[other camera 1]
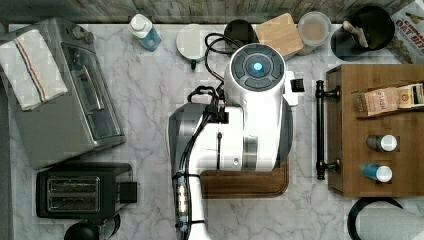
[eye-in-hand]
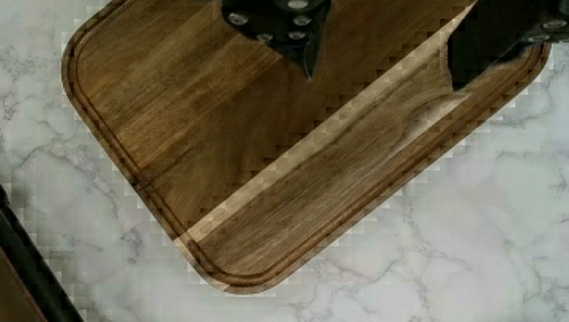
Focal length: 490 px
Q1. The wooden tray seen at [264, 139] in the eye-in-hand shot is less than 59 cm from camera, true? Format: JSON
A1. {"estimate": true}

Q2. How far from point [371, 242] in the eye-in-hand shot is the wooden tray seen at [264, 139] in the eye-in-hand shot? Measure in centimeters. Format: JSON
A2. {"estimate_cm": 13.4}

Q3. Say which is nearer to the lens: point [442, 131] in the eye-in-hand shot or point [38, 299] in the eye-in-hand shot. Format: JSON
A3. {"estimate": "point [38, 299] in the eye-in-hand shot"}

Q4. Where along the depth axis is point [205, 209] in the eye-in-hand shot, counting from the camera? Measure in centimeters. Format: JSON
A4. {"estimate_cm": 44.1}

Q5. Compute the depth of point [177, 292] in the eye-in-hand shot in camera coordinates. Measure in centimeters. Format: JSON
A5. {"estimate_cm": 44.9}

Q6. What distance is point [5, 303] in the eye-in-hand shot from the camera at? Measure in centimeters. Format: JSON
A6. {"estimate_cm": 40.3}

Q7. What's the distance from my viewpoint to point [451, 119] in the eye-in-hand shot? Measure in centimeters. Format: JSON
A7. {"estimate_cm": 43.3}

